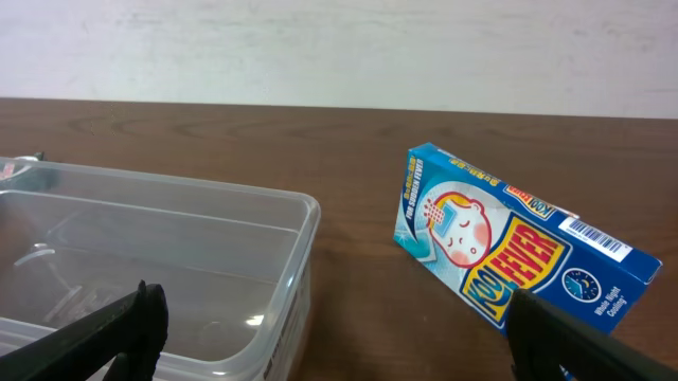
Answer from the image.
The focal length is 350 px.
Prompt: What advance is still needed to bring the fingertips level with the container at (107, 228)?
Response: 7.7 inches

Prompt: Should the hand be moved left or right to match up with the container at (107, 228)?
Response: left

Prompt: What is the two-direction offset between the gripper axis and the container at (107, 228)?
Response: 8.3 inches to the left / 3.6 inches down

